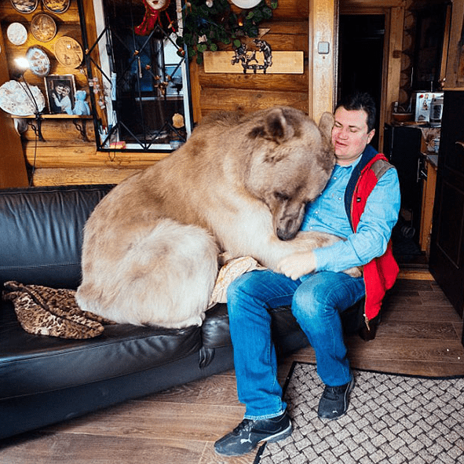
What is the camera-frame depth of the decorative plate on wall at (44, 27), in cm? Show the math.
Edge pixels: (43, 13), (43, 42)
Physical size across the view ≈ 27.7 cm
Size in pixels = 42 − 13 = 29 px
Focal length ≈ 430 px
Distance = focal length × physical size ÷ size in pixels = 430 × 27.7 ÷ 29 = 410.7 cm
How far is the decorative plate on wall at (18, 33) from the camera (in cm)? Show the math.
Edge pixels: (17, 22), (17, 45)
Physical size across the view ≈ 21.8 cm
Size in pixels = 45 − 22 = 23 px
Distance = focal length × physical size ÷ size in pixels = 430 × 21.8 ÷ 23 = 407.6 cm
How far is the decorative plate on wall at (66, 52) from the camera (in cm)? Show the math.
Edge pixels: (68, 36), (68, 67)
Physical size across the view ≈ 30.1 cm
Size in pixels = 67 − 36 = 31 px
Distance = focal length × physical size ÷ size in pixels = 430 × 30.1 ÷ 31 = 417.5 cm
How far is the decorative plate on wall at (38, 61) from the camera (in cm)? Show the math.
Edge pixels: (38, 47), (38, 75)
Physical size across the view ≈ 27.5 cm
Size in pixels = 75 − 47 = 28 px
Distance = focal length × physical size ÷ size in pixels = 430 × 27.5 ÷ 28 = 422.3 cm
